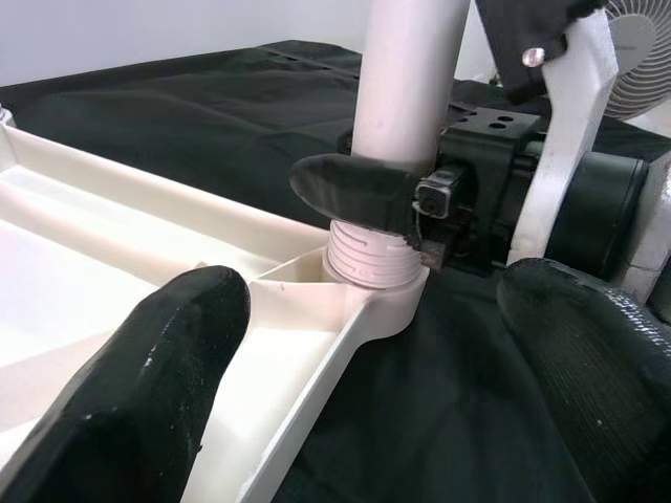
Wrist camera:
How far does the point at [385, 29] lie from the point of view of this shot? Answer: 14.4 centimetres
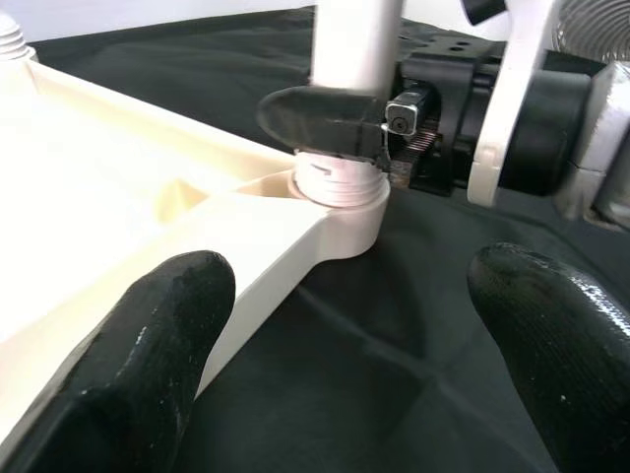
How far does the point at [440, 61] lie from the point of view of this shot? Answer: 14.9 centimetres
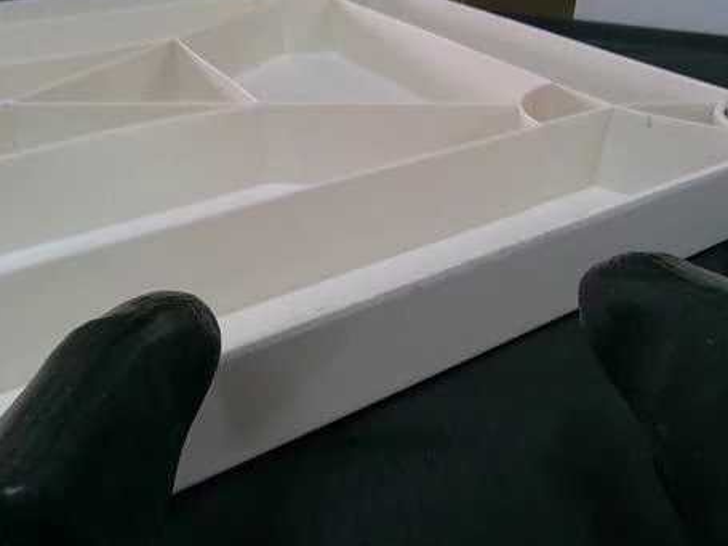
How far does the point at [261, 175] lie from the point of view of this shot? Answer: 20.8 centimetres
